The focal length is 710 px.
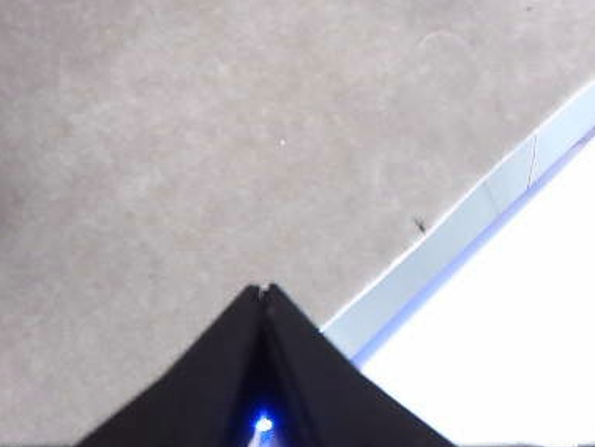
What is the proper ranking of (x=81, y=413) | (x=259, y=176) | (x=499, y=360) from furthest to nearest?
(x=499, y=360)
(x=259, y=176)
(x=81, y=413)

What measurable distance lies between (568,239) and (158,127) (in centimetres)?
28.6

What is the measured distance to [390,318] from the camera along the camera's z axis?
0.411 meters

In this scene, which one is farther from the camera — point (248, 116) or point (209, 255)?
point (248, 116)

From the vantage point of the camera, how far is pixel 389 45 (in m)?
0.453

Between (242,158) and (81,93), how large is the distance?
0.296ft

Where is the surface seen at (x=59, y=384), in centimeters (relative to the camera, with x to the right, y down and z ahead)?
(-10.3, 7.0, 31.3)

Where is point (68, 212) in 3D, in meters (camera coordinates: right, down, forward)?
(-0.107, -0.005, 0.331)

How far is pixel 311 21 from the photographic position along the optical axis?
0.427 m

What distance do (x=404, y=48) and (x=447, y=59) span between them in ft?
0.113

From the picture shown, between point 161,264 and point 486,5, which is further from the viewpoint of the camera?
point 486,5

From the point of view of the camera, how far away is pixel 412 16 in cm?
47.0

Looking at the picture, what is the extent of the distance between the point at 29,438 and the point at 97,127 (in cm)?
14.4

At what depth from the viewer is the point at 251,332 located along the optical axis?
0.364ft

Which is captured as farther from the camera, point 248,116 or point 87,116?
point 248,116

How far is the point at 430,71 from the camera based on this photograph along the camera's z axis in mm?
465

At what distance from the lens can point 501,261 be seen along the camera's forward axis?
45.7 cm

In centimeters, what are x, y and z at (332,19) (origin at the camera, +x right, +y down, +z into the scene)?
(2.2, -12.6, 43.5)

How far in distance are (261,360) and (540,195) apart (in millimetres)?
413

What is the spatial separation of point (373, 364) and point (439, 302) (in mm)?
60

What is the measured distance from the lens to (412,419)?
88 mm

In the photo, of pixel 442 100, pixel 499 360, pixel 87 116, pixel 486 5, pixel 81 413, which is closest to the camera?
pixel 81 413

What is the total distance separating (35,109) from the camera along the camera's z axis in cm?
33.3
